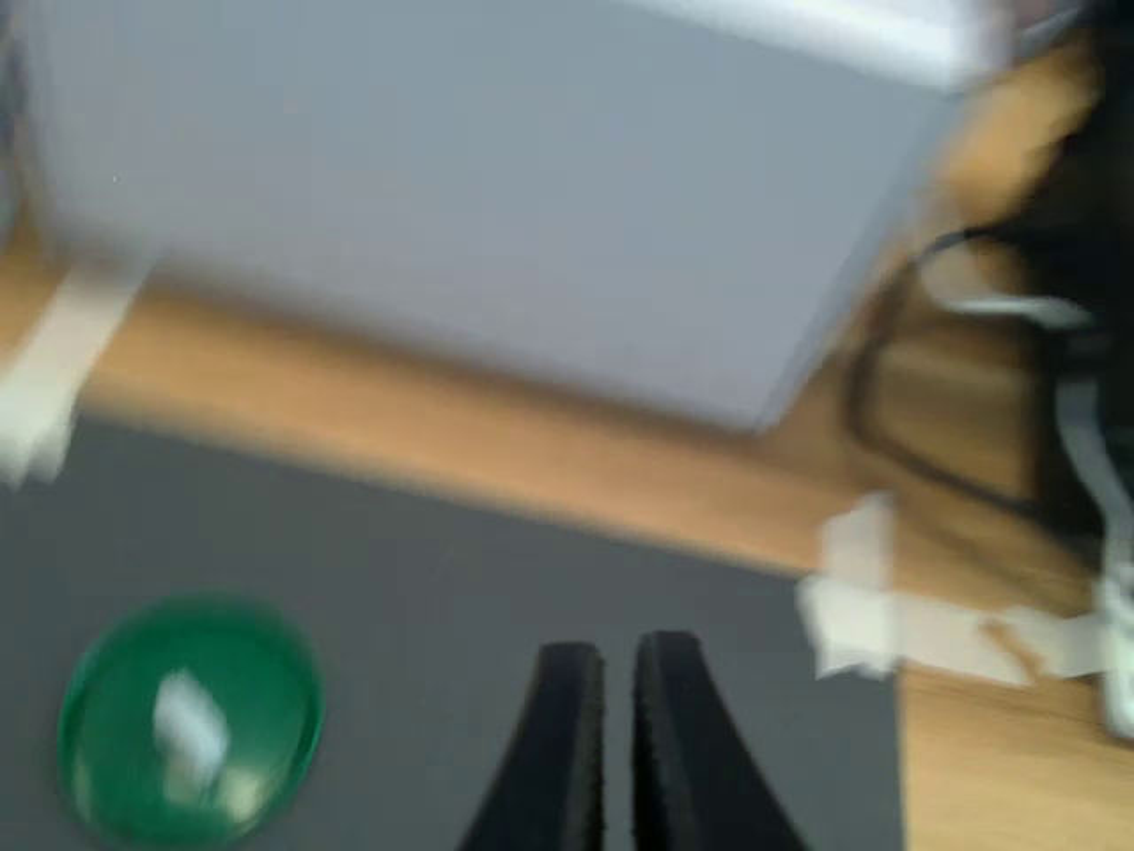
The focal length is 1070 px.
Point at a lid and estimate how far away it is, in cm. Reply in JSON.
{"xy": [124, 780], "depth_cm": 35.6}
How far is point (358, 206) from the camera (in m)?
0.427
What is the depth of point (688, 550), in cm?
44.9
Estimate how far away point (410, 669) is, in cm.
39.8
